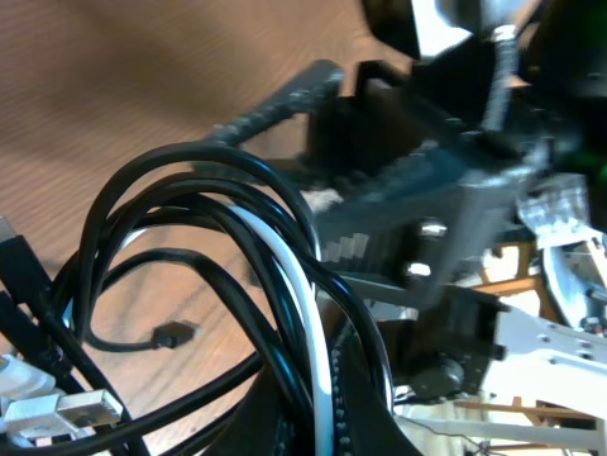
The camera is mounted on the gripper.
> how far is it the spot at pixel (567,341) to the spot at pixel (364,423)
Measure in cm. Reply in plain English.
It comes to 32.7 cm.
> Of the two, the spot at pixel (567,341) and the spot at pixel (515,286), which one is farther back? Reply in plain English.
The spot at pixel (515,286) is more distant.
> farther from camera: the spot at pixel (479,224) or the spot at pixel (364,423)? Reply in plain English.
I think the spot at pixel (479,224).
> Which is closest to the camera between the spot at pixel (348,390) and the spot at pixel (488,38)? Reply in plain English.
Going with the spot at pixel (348,390).
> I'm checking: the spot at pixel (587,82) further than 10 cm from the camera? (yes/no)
yes
